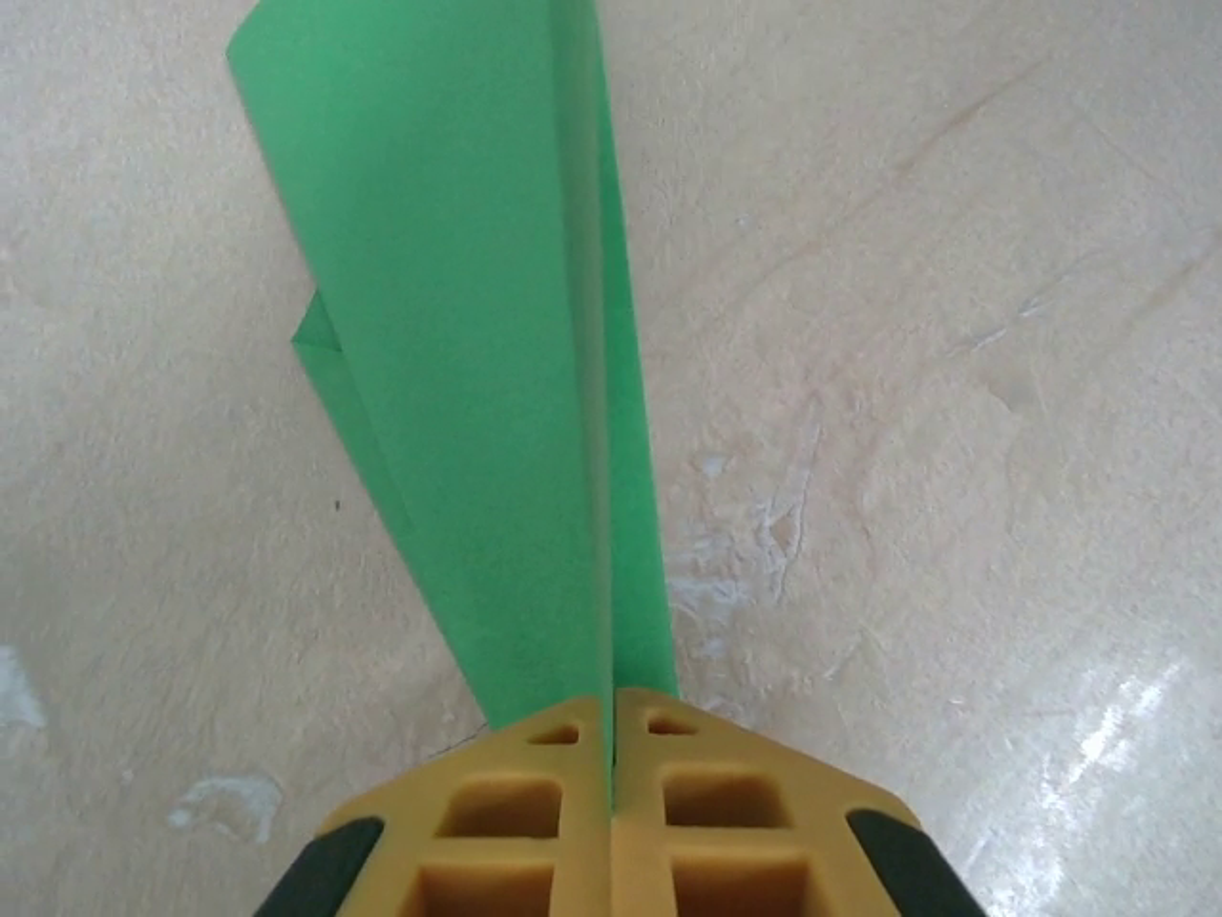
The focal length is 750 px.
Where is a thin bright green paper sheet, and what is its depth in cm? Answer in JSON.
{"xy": [440, 144], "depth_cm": 12.7}
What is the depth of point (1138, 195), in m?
0.124
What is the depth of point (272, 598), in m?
0.110
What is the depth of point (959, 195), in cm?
12.6
